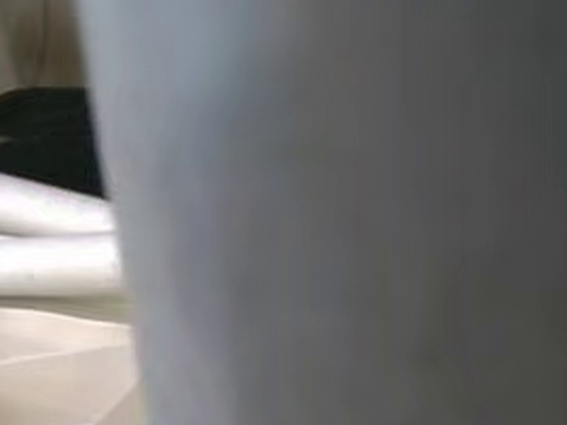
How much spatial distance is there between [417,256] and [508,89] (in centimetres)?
1.0

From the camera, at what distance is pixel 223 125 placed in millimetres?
52

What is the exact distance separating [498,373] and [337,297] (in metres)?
0.01

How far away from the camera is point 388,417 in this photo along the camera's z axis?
0.05 m

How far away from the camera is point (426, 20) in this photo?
45 mm

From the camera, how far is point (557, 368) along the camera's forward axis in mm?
47

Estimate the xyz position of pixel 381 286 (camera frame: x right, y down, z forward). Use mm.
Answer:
(6, 4, 49)

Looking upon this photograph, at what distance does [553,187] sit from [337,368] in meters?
0.02

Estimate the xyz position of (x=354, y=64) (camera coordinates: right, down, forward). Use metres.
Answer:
(0.004, -0.008, 0.047)

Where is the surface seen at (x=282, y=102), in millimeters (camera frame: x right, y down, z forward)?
(0, -6, 50)

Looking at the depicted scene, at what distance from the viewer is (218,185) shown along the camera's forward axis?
0.05m

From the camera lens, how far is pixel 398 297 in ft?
0.16

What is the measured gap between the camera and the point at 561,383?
47mm

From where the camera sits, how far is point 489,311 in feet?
0.15

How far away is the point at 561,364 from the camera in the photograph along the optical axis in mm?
46

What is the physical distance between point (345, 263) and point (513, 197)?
0.01m
